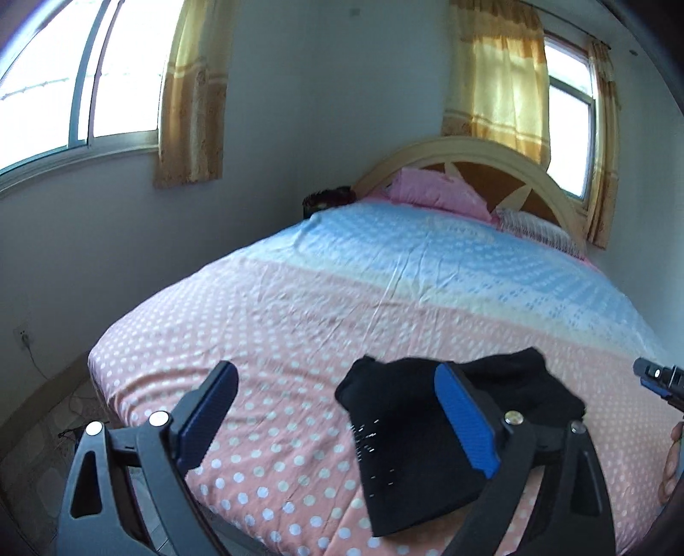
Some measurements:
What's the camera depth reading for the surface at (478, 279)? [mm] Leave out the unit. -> 555
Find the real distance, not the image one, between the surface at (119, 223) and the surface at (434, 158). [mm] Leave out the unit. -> 1879
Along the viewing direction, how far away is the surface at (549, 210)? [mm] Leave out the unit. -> 1323
